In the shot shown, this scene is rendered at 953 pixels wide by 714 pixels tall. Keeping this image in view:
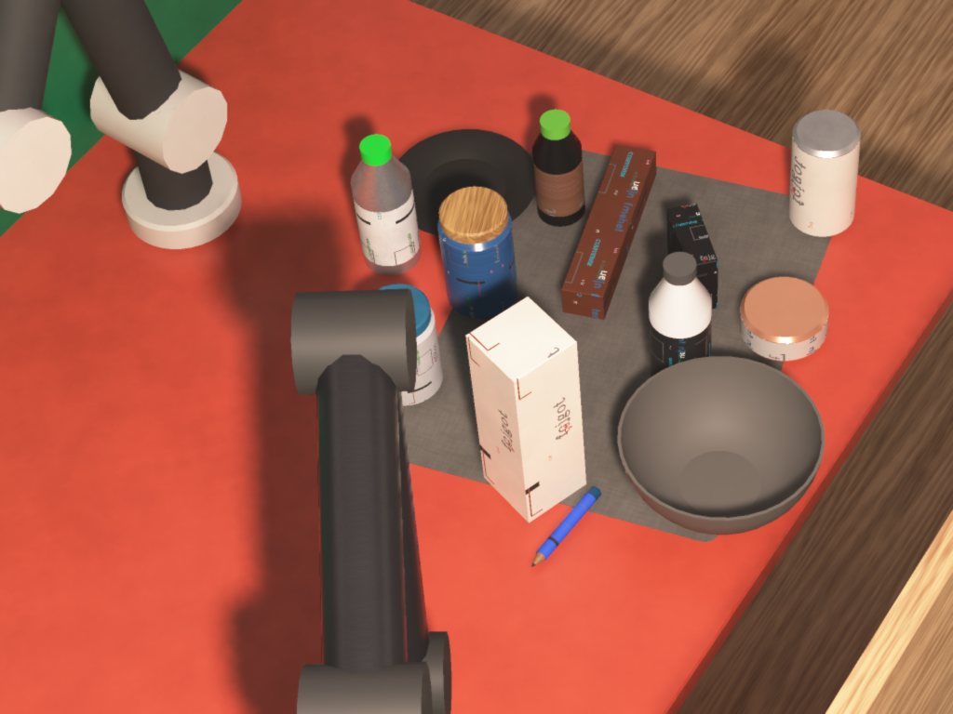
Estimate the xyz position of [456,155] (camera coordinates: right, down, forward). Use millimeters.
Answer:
(-21, -213, 2300)

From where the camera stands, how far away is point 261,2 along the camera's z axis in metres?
2.49

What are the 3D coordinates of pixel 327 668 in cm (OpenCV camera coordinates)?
(-9.7, 20.2, 140.7)

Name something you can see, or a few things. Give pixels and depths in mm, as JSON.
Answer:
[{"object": "marker", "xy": [567, 525], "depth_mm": 1981}, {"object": "box", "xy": [609, 232], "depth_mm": 2173}]

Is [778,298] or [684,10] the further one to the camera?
[684,10]

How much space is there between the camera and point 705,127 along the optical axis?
7.568 ft

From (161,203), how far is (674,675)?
2.455 feet

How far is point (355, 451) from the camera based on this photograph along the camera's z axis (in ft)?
4.82

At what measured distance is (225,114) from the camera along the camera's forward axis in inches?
86.14

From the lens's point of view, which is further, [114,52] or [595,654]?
[114,52]

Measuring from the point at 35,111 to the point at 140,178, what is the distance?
0.36m

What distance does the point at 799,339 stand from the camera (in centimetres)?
207.0

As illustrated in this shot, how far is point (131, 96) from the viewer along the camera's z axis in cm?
210.3

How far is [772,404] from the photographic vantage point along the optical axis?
2.01 meters

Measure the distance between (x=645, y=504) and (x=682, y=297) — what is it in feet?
0.64

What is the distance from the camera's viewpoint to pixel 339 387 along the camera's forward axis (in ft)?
4.89

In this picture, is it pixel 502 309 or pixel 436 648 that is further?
pixel 502 309

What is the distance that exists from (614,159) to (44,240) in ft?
1.98
